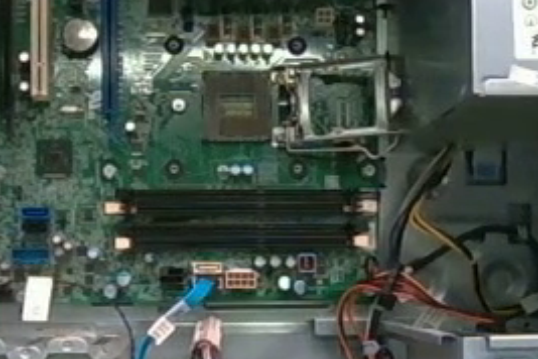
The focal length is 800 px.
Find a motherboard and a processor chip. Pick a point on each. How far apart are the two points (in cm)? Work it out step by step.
Motherboard: at (184, 81), depth ≈ 48.3 cm
Processor chip: at (238, 97), depth ≈ 48.3 cm
Gap in the image plane ≈ 3.4 cm
Depth gap = 48.3 - 48.3 = 0.0 cm
Straight-line distance = √(gap in the image plane² + depth gap²) = √(3.4² + 0.0²) = 3.4 cm
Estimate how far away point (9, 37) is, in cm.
47.1
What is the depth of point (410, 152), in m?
0.497
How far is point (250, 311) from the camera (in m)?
0.492
